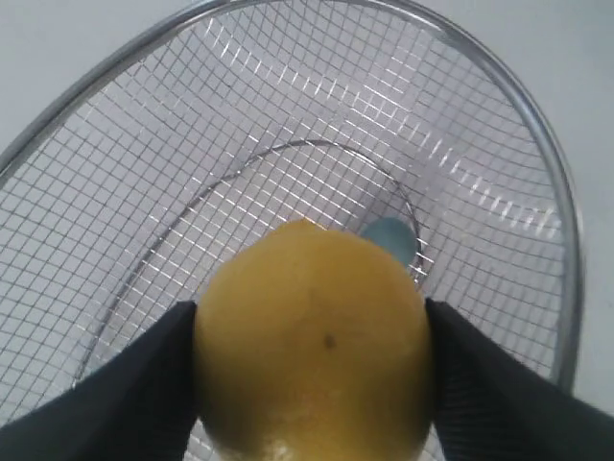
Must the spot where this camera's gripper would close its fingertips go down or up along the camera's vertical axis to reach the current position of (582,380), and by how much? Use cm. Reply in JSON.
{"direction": "down", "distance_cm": 4.3}

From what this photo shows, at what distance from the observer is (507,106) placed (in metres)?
0.239

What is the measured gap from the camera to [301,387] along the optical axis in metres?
0.088

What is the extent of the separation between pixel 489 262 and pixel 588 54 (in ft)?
0.390

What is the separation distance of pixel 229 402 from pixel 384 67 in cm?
19.1

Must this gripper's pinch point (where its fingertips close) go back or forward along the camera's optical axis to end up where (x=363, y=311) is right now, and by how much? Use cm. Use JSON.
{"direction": "back", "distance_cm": 2.6}

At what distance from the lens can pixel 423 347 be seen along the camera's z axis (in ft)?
0.326

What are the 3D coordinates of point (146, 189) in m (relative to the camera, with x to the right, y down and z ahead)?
(-0.074, -0.009, 0.221)

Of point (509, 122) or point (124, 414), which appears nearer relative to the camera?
point (124, 414)

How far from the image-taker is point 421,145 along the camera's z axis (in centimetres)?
23.3

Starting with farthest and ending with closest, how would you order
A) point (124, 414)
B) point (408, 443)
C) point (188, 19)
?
point (188, 19), point (408, 443), point (124, 414)

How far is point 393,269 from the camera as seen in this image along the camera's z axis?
0.105m

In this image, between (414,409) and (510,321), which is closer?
(414,409)

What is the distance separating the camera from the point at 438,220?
0.737ft

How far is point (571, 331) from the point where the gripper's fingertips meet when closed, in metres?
0.098

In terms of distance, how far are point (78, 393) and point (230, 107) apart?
0.177 meters

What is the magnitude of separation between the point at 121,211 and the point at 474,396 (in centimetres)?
18.0

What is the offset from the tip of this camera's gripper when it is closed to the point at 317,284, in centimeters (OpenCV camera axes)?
(0.1, -1.7, -2.6)

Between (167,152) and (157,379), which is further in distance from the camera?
(167,152)

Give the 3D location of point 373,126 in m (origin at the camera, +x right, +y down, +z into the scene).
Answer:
(0.034, -0.041, 0.236)

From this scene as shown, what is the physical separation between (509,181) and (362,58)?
0.311ft

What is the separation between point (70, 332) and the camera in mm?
219

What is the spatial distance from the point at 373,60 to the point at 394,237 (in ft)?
0.302

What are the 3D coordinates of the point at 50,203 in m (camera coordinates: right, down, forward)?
(-0.117, -0.003, 0.219)

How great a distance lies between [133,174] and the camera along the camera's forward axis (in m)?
0.221

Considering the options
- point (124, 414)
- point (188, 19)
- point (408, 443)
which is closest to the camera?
point (124, 414)

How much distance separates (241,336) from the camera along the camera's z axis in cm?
9.3
